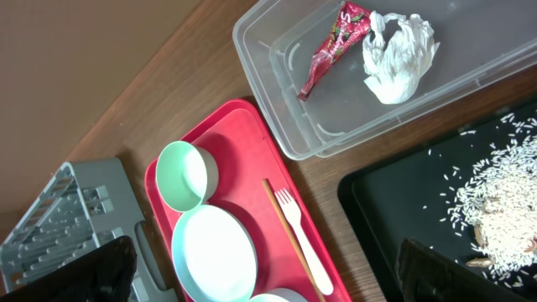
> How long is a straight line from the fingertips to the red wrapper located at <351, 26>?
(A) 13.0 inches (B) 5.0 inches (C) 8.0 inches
A
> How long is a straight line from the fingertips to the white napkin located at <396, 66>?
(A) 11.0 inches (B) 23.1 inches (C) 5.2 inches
A
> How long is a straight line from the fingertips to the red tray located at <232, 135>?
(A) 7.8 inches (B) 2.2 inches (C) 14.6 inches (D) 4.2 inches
C
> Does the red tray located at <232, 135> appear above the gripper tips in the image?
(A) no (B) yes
B
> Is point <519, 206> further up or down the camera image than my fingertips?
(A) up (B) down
A
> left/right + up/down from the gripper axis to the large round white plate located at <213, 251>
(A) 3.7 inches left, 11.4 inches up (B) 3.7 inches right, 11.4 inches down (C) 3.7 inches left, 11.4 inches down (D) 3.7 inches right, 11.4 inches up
C
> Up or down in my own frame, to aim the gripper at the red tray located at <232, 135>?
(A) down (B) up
A
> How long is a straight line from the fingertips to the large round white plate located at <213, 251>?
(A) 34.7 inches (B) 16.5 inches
B
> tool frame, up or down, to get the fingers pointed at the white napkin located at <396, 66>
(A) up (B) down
A
